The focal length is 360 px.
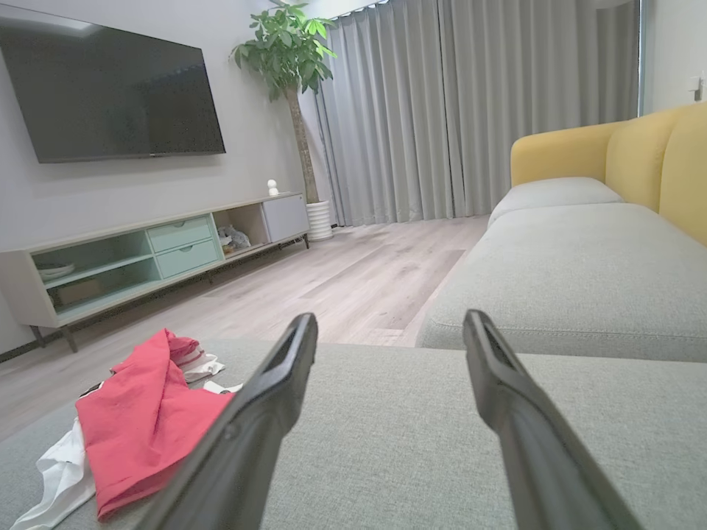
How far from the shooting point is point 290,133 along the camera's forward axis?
3636 mm

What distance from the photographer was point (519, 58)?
10.076 feet

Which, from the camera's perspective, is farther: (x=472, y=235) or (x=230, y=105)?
(x=230, y=105)

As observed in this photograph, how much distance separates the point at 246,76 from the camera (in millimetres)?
3167

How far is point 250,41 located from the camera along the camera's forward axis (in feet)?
10.122

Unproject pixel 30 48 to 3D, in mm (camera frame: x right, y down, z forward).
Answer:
(-1546, -1036, 1861)

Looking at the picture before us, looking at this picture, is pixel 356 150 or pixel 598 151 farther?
pixel 356 150

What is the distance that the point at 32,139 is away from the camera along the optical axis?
1.852 metres

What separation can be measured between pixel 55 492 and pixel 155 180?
8.188 feet

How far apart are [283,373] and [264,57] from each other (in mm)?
3540

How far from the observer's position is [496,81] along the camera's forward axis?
10.493 feet

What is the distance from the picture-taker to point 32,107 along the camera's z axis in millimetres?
1862

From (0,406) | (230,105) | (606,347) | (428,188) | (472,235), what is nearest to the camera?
(606,347)

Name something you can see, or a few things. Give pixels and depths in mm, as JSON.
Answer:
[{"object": "TV cabinet", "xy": [135, 257], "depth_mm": 2078}]

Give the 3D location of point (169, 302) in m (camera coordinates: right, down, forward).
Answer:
(-1.131, 0.238, 2.315)

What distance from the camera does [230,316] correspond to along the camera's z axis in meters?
1.855

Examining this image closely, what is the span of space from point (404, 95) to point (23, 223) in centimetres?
307.8

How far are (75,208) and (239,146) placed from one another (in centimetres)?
133.1
